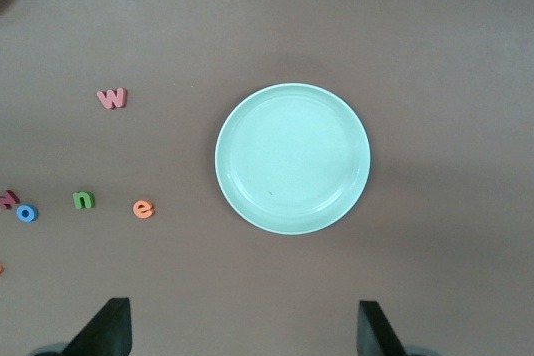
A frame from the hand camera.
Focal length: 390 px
Input: Depth to the green plate near x=291, y=156, please.
Output: 51.4 cm
Input: For a straight-on approach to the green plate near x=291, y=156, what lateral and vertical repositioning does the gripper need first?
Output: Right: 3.8 cm; up: 3.5 cm
